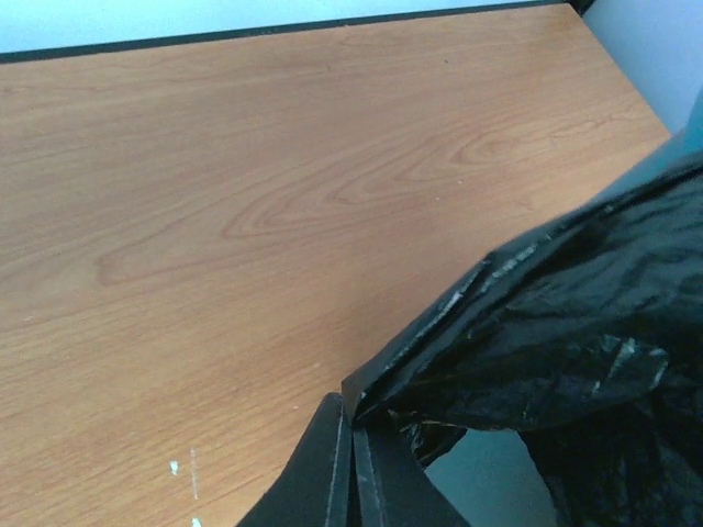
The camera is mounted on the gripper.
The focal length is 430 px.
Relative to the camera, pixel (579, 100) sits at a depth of 21.2 inches.
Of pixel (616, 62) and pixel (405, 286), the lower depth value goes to pixel (405, 286).
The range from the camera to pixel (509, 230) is 16.6 inches.
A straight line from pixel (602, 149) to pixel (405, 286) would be 13.2 inches long.
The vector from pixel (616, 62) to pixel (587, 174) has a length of 11.7 inches.
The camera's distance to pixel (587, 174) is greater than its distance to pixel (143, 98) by 4.8 inches.
